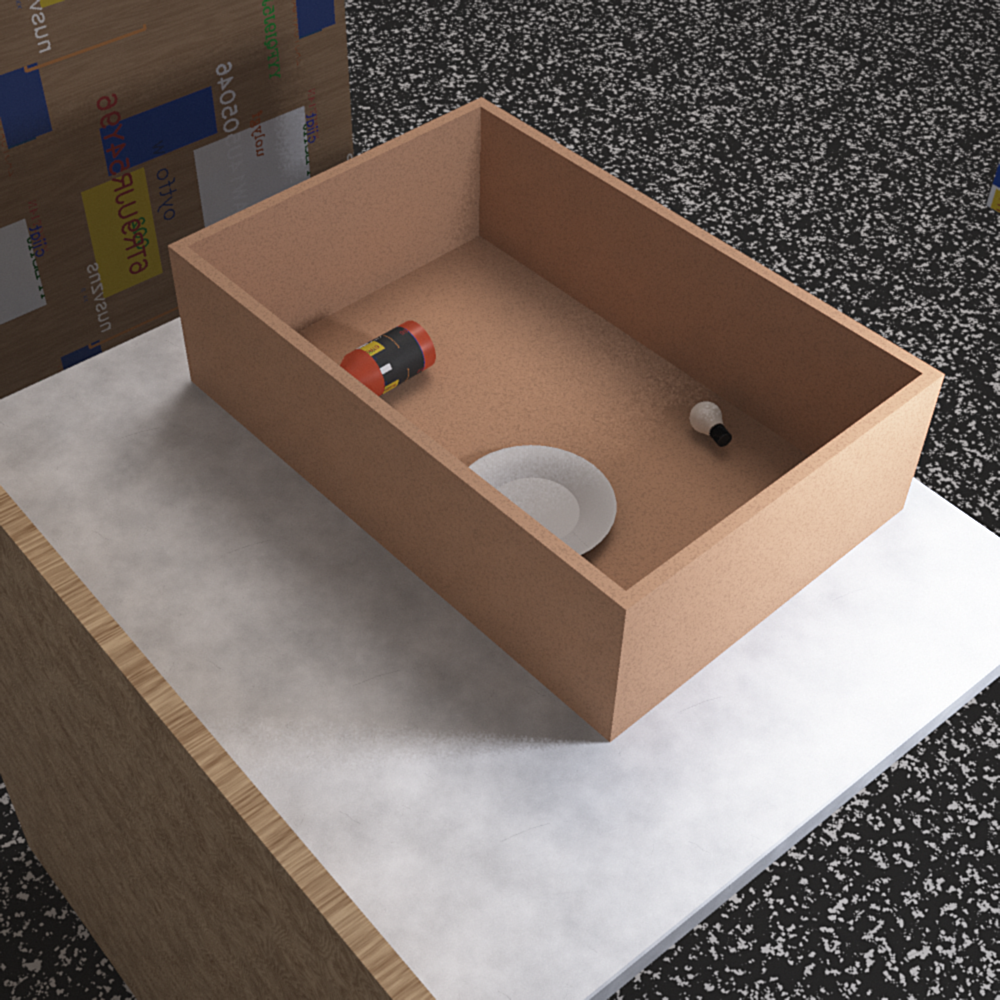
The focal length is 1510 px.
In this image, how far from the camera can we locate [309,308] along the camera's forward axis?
1.587 m

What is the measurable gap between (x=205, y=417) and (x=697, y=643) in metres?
0.560

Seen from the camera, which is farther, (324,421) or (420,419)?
(420,419)

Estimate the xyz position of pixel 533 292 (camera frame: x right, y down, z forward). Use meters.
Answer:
(0.037, -0.227, 1.649)

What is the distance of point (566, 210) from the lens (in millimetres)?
1576

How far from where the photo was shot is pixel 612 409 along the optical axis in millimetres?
1520

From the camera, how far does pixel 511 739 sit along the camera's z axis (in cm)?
124.2

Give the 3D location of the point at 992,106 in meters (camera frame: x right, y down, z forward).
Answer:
(1.084, -0.866, 3.314)

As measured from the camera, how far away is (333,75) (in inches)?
76.76

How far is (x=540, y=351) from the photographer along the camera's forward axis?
1.580 m

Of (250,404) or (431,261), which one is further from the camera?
(431,261)

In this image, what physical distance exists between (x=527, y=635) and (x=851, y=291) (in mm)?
1787

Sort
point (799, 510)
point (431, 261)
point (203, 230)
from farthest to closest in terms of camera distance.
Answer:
point (431, 261) > point (203, 230) > point (799, 510)

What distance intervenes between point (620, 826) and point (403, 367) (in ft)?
1.770

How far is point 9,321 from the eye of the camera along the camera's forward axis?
72.24 inches

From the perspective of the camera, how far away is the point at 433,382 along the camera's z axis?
1.543 meters

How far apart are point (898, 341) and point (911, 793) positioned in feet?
3.216

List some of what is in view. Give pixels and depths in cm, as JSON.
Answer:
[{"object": "bottle", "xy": [391, 357], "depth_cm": 149.8}]
